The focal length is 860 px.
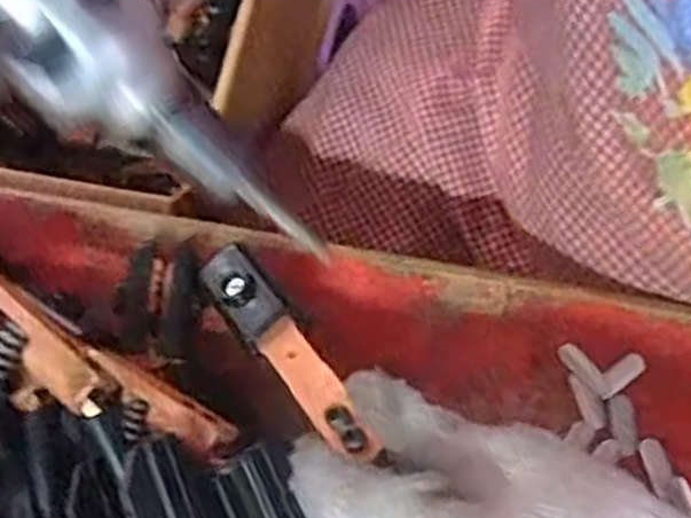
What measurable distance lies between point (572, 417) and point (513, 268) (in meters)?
0.114

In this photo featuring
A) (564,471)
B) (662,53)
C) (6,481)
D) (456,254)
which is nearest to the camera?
(564,471)

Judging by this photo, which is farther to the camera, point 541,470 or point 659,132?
point 659,132

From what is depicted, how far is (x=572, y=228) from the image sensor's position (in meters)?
0.368

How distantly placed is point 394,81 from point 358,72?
0.025 meters

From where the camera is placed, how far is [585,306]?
33.5 cm

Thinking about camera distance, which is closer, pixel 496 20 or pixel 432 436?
pixel 432 436

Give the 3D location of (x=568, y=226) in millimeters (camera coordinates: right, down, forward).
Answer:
(97, -14, 370)

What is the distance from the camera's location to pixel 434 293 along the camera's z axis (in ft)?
1.108

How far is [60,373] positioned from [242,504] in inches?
2.77

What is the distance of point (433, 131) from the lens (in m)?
0.441

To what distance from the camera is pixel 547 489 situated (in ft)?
0.757

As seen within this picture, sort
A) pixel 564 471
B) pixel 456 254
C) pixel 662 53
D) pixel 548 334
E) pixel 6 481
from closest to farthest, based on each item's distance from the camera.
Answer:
pixel 564 471 → pixel 662 53 → pixel 6 481 → pixel 548 334 → pixel 456 254

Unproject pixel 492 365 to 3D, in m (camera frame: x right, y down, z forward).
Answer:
(0.057, 0.041, 0.333)

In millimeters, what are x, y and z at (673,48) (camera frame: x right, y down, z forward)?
(98, -63, 256)

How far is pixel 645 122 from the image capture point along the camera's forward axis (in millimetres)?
283

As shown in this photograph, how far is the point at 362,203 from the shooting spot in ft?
1.481

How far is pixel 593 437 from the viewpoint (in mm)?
326

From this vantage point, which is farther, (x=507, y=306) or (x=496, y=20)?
(x=496, y=20)

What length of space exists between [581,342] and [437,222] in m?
0.128

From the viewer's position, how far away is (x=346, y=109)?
46.5 centimetres

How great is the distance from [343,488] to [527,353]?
117 mm

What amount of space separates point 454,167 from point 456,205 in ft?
0.063
